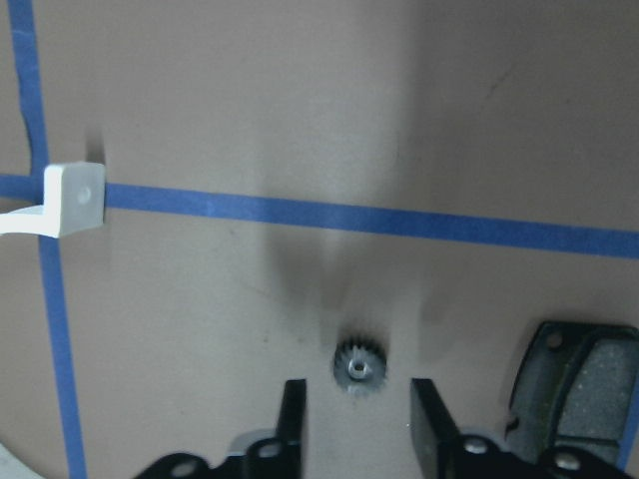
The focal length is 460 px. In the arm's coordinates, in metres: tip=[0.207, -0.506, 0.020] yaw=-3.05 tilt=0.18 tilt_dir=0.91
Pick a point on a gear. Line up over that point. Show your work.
Gear: at (360, 358)
Where the gripper would land: (361, 364)
Offset right in the picture ≈ -0.001 m
Offset up in the picture ≈ 0.002 m
Picture right, in the arm's axes = (cos(yaw), sin(yaw)) = (cos(-3.05), sin(-3.05)) = (-0.996, -0.091)
Picture up, in the arm's axes = (-sin(yaw), cos(yaw)) = (0.091, -0.996)
Move = offset right * picture right + offset up * picture up = -0.001 * (-0.996, -0.091) + 0.002 * (0.091, -0.996) = (0.001, -0.002) m
New position = tip + move = (0.207, -0.506) + (0.001, -0.002) = (0.208, -0.508) m
Length of the move = sqrt(0.001^2 + (-0.002)^2) = 0.002 m
Lined up before the move (within 0.02 m)? 0.002 < 0.02, so yes
